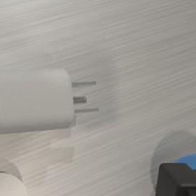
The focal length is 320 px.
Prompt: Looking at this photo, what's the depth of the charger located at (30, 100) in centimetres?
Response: around 13cm

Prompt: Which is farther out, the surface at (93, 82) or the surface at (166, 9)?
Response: the surface at (166, 9)

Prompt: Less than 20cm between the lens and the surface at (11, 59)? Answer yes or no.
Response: yes

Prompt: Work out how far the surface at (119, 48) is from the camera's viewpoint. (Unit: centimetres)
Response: around 19cm

